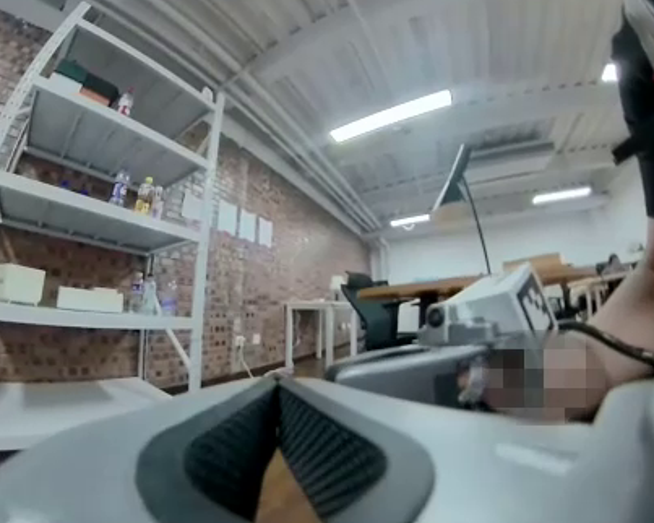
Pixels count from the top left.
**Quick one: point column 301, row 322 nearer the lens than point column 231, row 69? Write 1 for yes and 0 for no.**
0

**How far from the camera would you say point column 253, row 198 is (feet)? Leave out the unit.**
7.8

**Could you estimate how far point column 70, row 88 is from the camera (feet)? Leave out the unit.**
1.6

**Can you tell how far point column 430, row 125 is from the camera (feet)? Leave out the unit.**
9.2

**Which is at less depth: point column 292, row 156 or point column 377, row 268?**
point column 292, row 156

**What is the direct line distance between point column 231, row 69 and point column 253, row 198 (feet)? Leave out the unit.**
4.0

